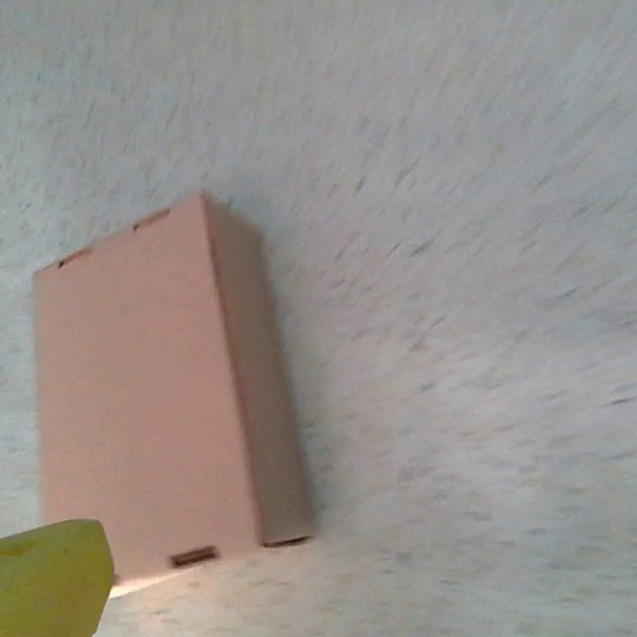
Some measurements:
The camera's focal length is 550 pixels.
Input: Give me the width of the box, please.
Output: 107 mm
